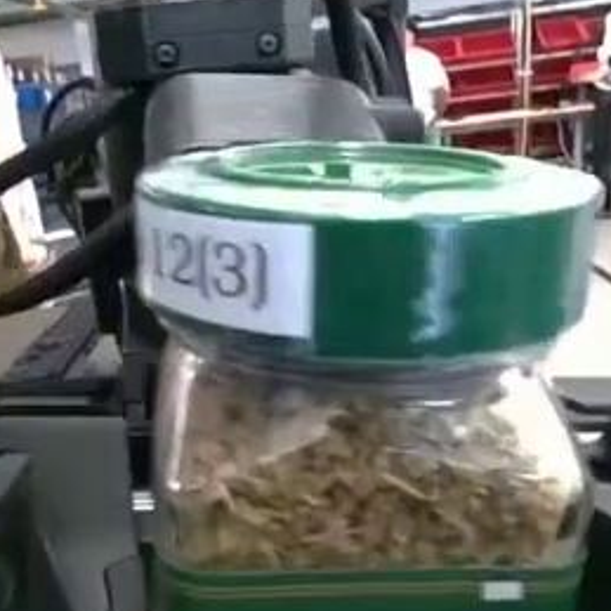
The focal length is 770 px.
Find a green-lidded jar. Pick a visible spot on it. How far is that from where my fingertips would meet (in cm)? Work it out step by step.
Where the fingertips would meet: at (281, 489), depth: about 10.9 cm
Green-lidded jar: at (364, 274), depth: about 6.8 cm
Ahead = object depth - fingertip depth = 6.8 - 10.9 = -4.1 cm
Right of the fingertips: about 0.3 cm
Down from the fingertips: about -2.6 cm
Distance = sqrt(ahead^2 + right^2 + down^2) = sqrt((-4.1)^2 + 0.3^2 + (-2.6)^2) = 4.9 cm
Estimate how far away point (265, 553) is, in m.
0.078
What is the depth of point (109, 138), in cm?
22.2
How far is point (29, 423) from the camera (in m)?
0.147
